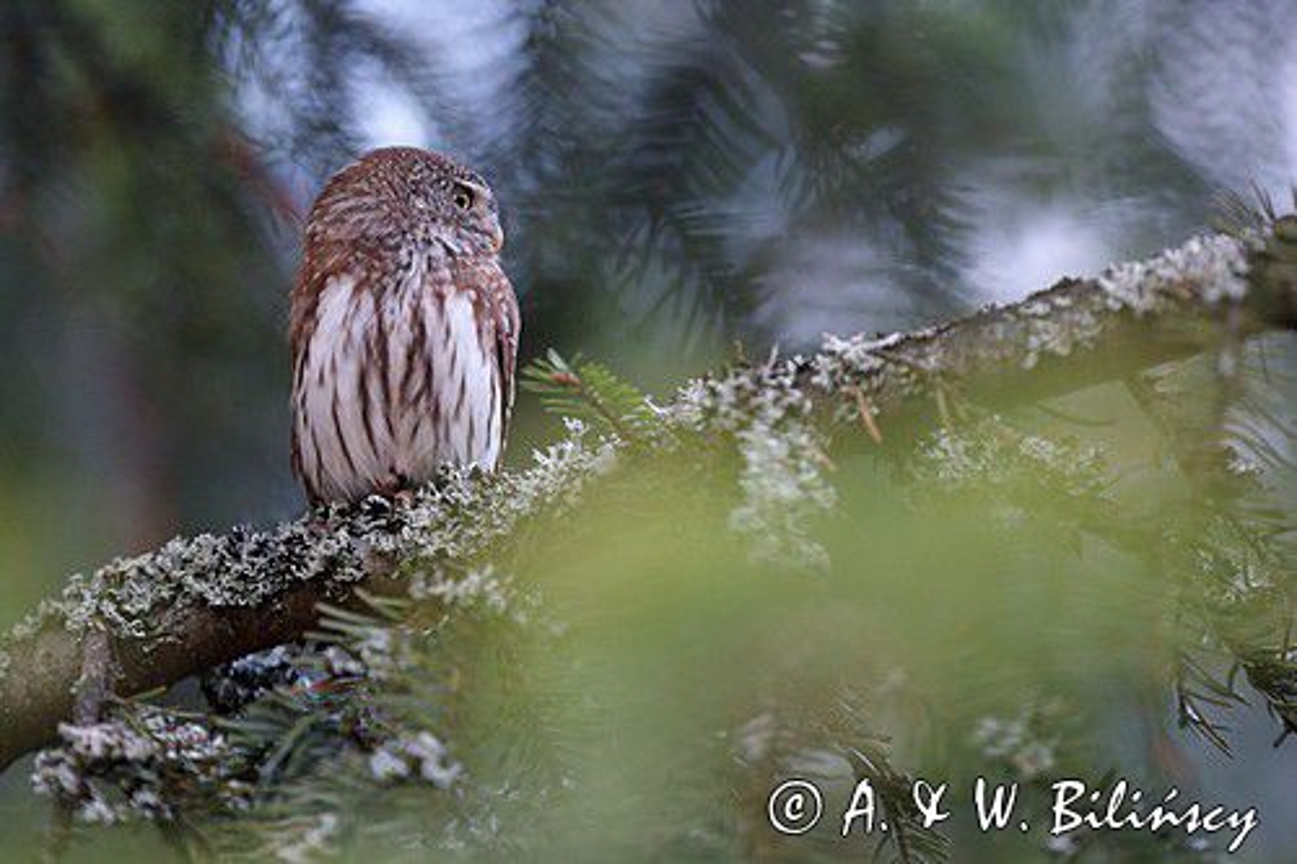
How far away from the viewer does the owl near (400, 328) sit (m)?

approx. 0.925 metres

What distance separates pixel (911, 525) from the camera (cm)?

approx. 52.7 centimetres

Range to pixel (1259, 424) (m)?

approx. 0.580 metres

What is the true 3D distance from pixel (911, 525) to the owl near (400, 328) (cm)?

approx. 43.3 centimetres

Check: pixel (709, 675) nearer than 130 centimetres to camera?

yes

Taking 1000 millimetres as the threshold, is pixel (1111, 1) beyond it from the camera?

no

